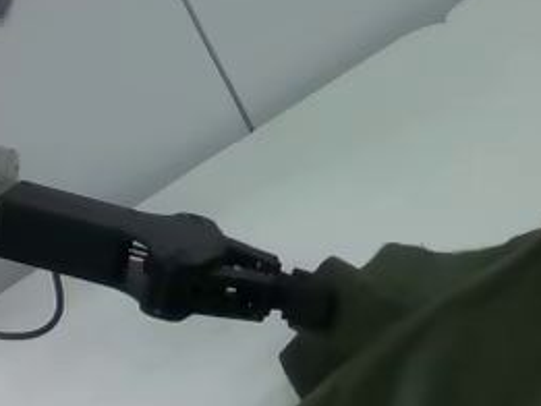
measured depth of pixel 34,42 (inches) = 34.0
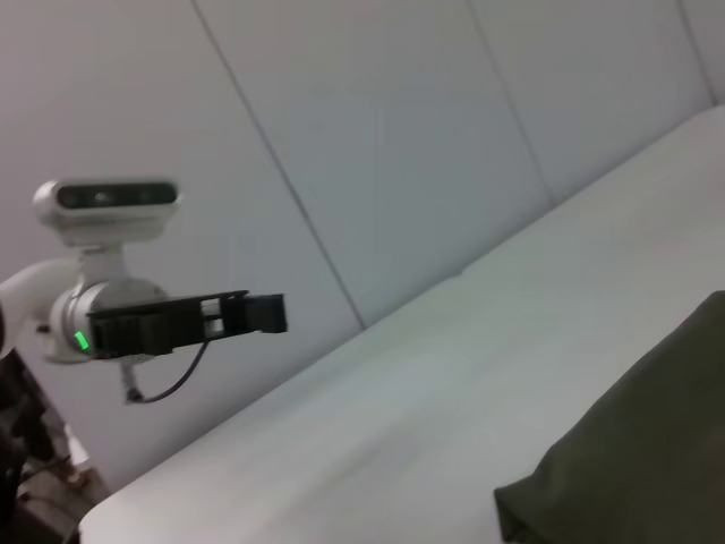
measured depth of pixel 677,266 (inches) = 26.9
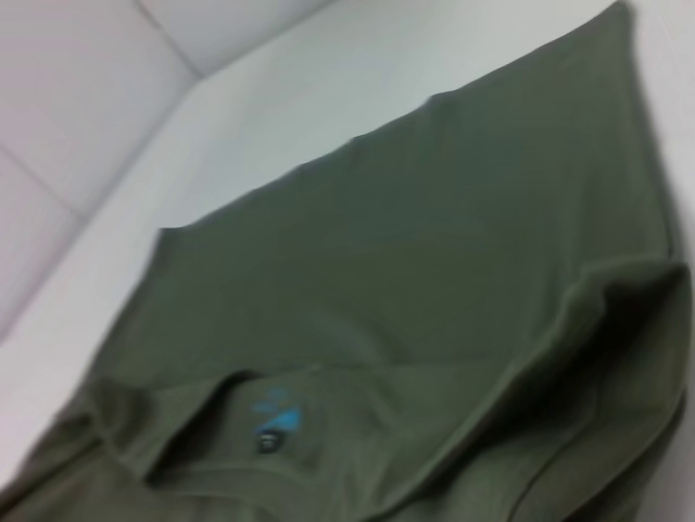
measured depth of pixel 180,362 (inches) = 21.1
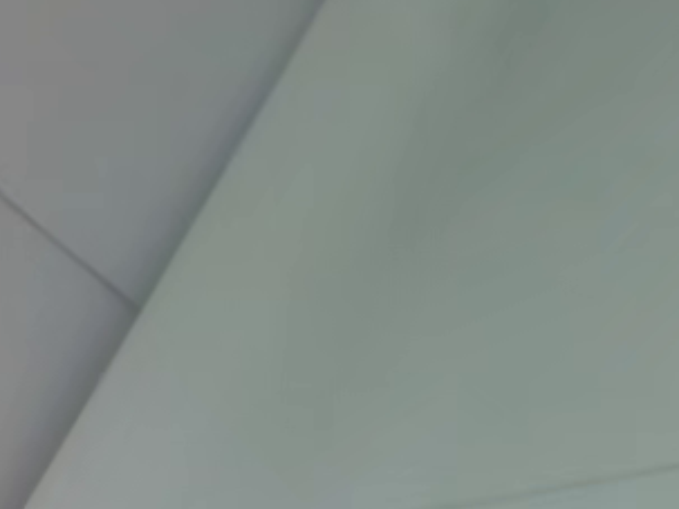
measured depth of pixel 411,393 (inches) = 23.8
